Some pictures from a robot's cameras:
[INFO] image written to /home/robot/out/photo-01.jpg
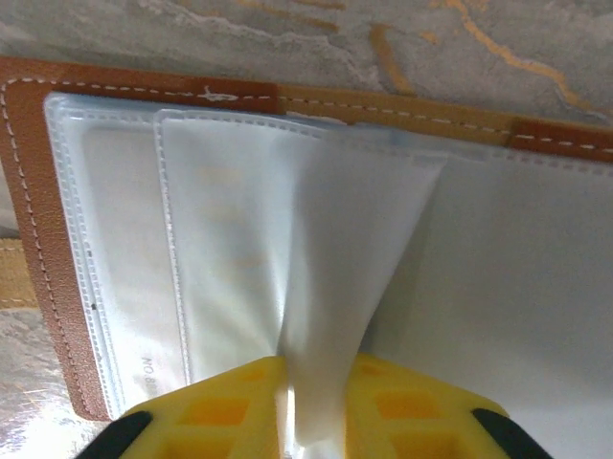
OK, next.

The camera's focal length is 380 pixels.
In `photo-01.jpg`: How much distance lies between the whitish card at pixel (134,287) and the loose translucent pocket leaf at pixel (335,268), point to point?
The whitish card at pixel (134,287) and the loose translucent pocket leaf at pixel (335,268) are 5.3 centimeters apart.
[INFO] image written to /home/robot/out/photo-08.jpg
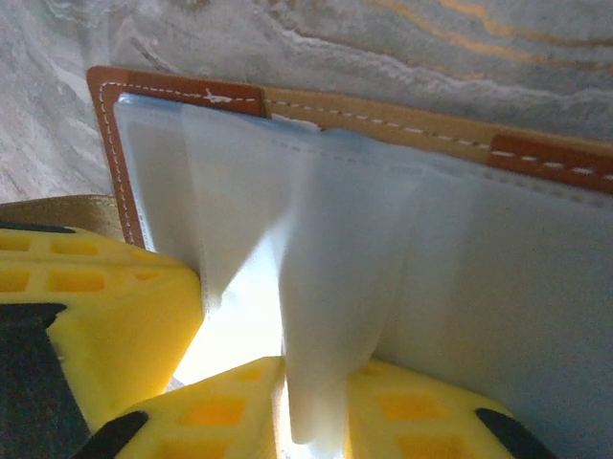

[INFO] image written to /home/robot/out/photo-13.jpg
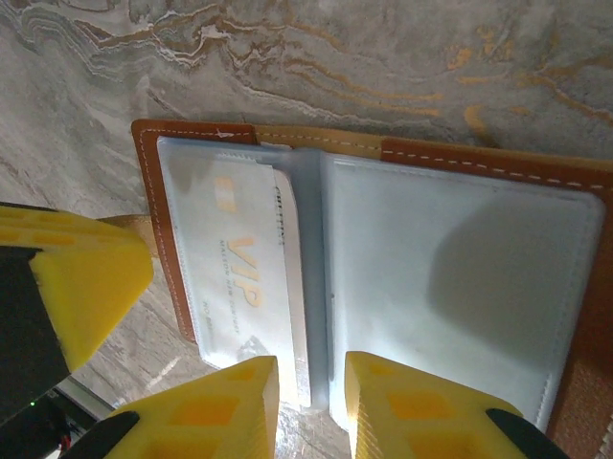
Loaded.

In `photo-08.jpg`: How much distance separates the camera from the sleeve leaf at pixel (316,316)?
The z-distance from the camera to the sleeve leaf at pixel (316,316) is 7.5 centimeters.
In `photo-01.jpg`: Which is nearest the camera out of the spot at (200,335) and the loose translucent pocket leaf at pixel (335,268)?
Checking the spot at (200,335) against the loose translucent pocket leaf at pixel (335,268), the one with less depth is the loose translucent pocket leaf at pixel (335,268).
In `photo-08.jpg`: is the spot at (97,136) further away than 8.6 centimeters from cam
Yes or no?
yes
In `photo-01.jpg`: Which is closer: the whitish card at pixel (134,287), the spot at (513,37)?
Between the whitish card at pixel (134,287) and the spot at (513,37), the lens is nearest to the spot at (513,37).
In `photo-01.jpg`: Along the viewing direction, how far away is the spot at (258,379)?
Measured from the camera, the spot at (258,379) is 7.6 centimeters away.
